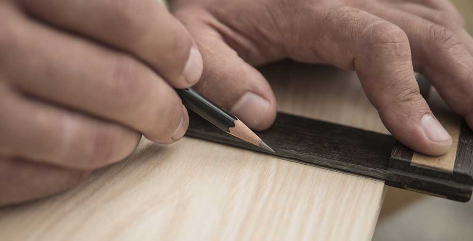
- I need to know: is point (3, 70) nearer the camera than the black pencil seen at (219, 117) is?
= Yes.
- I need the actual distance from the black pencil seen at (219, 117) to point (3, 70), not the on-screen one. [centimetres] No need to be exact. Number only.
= 8
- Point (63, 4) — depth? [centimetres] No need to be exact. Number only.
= 19
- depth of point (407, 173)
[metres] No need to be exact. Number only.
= 0.22
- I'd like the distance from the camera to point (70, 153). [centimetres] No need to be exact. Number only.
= 20
